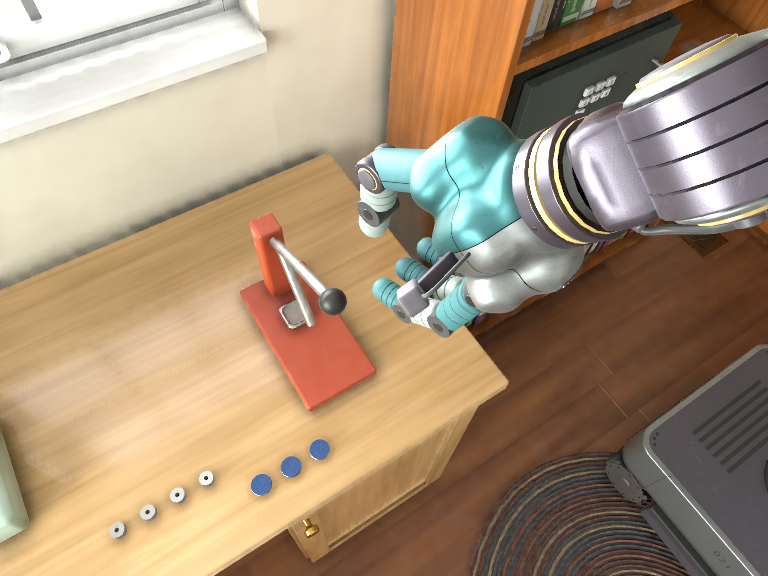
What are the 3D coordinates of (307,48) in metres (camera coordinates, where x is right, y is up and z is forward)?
(-0.138, 0.431, 1.021)

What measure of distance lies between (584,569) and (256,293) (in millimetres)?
1160

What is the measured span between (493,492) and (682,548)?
48.1 centimetres

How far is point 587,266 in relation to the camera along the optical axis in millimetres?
1990

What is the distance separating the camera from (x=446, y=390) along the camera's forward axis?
37.39 inches

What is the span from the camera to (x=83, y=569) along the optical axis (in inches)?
31.05

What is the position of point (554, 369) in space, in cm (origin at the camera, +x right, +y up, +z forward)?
(54.0, -25.8, 179.9)

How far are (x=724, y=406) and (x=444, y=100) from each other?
3.577 ft

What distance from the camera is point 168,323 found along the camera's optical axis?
99.1cm

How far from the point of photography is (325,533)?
4.140 ft

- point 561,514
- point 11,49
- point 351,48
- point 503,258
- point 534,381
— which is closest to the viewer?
point 503,258

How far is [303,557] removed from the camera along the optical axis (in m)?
1.487

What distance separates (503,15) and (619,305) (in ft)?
4.501

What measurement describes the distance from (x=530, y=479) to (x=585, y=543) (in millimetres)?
209

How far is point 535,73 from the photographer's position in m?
0.969

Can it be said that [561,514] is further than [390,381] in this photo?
Yes

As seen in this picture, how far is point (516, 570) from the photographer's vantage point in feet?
4.880

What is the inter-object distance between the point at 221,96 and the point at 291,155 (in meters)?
0.234

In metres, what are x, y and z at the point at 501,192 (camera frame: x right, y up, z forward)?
(0.080, 0.065, 0.386)

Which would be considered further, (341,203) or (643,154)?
(341,203)

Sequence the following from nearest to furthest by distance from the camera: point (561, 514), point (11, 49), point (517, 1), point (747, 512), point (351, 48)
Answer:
point (517, 1) → point (11, 49) → point (351, 48) → point (747, 512) → point (561, 514)

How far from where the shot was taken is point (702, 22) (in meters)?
1.478

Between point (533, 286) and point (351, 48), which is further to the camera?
point (351, 48)
